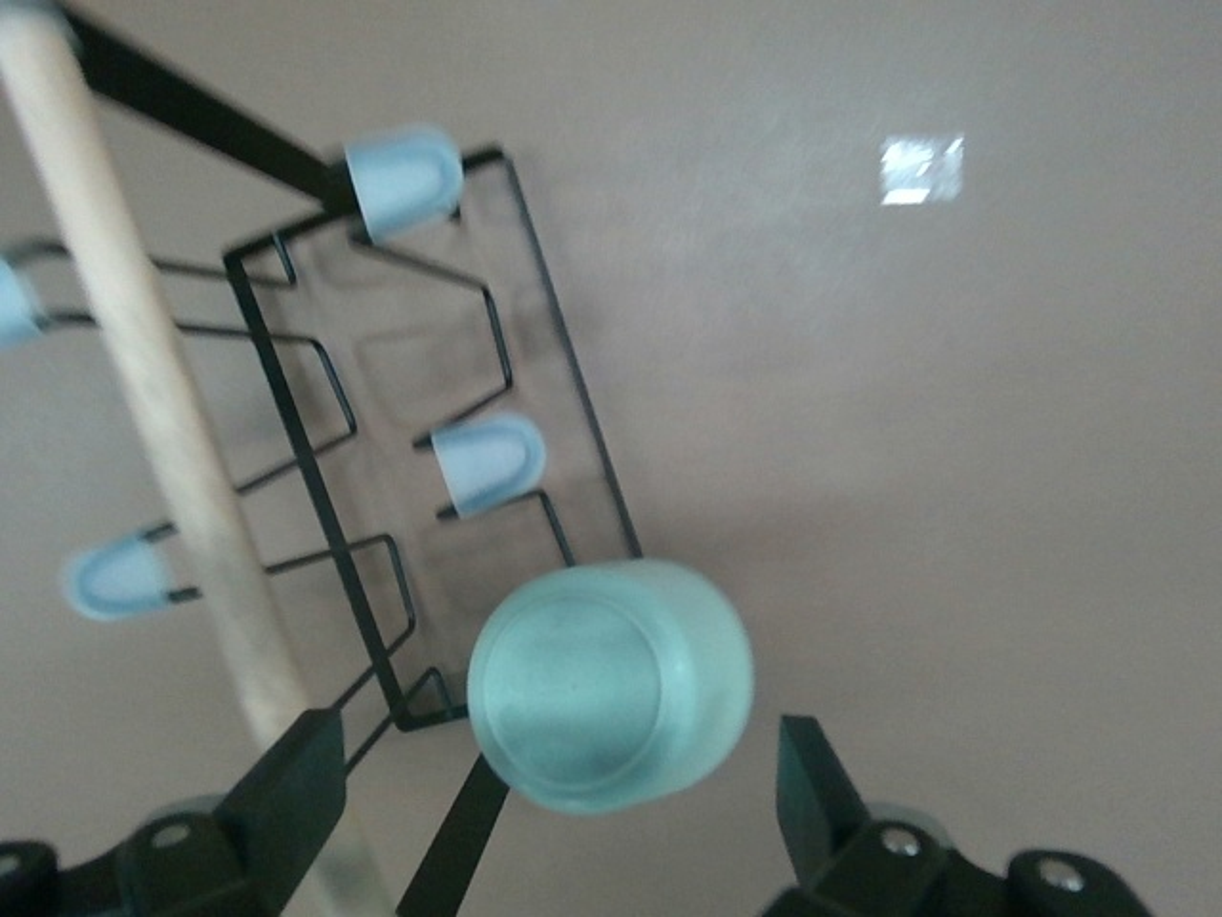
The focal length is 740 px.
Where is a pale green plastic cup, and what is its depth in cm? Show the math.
Pixel: (613, 677)
Opposite edges: (581, 567), (639, 801)
Span in pixels = sqrt((639 - 581)^2 + (801 - 567)^2) = 241 px
Actual span: about 6.1 cm
Depth = focal length * actual span / span in pixels = 740 * 6.1 / 241 = 18.7 cm
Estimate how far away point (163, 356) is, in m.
0.146
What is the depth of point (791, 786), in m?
0.135
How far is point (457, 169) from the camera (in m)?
0.207
